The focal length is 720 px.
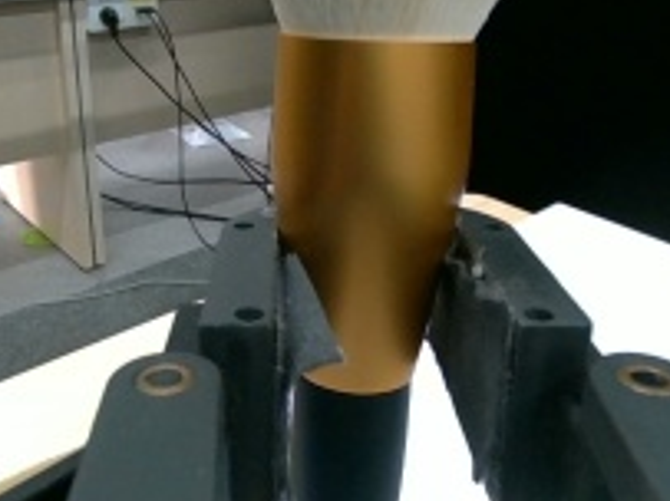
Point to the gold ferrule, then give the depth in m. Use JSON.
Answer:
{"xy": [371, 232], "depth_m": 0.093}

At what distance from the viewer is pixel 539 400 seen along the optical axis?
0.080 metres

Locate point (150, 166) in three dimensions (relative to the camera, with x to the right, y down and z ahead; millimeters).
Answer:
(-594, -270, 2266)

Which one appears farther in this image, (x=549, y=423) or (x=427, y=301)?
(x=427, y=301)

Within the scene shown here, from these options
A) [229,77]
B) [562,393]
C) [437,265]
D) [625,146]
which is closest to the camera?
[562,393]

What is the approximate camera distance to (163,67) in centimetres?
164.2

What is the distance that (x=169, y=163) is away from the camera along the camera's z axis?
2.285 m

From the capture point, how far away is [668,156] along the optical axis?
43.83 inches

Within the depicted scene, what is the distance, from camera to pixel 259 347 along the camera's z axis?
0.249 feet

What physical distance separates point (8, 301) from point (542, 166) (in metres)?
1.240

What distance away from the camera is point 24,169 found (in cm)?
189.0

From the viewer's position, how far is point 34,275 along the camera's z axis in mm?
1771

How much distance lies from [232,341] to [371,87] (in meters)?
0.035

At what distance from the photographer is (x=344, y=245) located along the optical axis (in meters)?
0.094

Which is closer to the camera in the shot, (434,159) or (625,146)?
(434,159)

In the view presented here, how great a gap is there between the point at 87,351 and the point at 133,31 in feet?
4.031

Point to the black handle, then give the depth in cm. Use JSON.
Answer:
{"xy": [348, 499], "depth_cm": 11.3}

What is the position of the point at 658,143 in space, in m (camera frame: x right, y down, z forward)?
(0.498, -0.167, 1.119)

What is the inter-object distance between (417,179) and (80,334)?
161.0 cm
